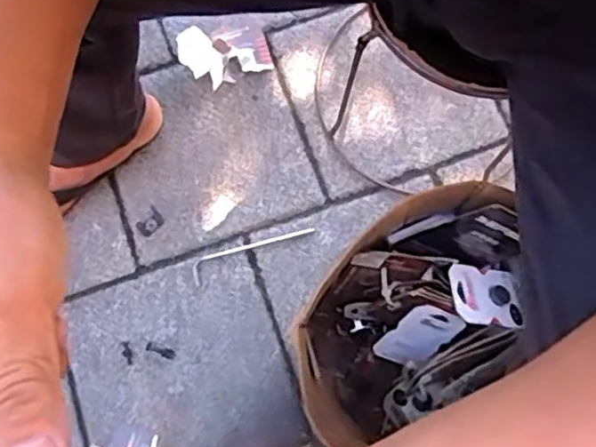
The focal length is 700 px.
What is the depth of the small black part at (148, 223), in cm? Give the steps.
Endpoints: (159, 212), (140, 234)
Actual size ~ 3.7 cm
Size in the image = sqrt((159 - 140)**2 + (234 - 212)**2) = 29 px
Distance = focal length * actual size / size in the image = 700 * 3.7 / 29 = 89.3 cm
